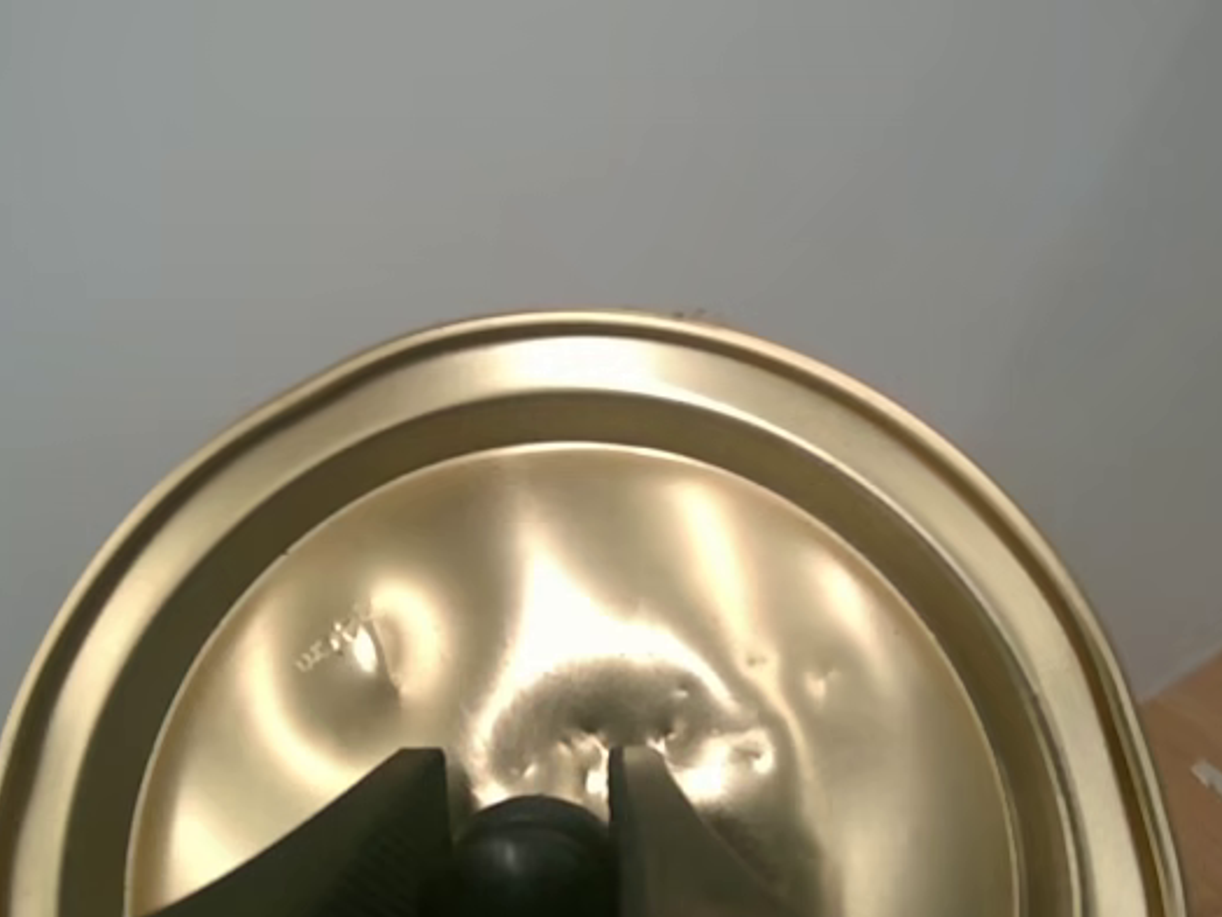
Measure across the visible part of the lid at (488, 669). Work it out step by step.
True size ≈ 15.3 cm
Edges: (60, 617), (1143, 749)
Apparent size = √((1143 − 60)² + (749 − 617)²) = 1091 px
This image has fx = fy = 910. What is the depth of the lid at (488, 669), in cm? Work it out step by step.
Depth = focal length × true size / apparent size = 910 × 15.3 / 1091 = 12.8 cm
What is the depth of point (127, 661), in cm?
13.6
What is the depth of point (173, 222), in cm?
31.4
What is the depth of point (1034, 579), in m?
0.122
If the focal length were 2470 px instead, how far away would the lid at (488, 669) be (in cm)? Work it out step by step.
Depth = focal length × true size / apparent size = 2470 × 15.3 / 1091 = 34.6 cm
